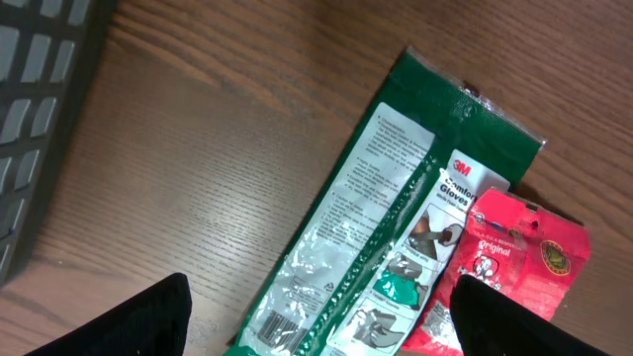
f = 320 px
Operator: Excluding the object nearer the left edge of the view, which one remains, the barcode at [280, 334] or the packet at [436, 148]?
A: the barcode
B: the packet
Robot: B
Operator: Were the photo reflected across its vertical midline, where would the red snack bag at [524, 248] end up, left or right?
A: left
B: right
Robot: A
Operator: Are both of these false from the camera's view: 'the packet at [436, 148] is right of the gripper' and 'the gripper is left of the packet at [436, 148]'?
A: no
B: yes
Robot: A
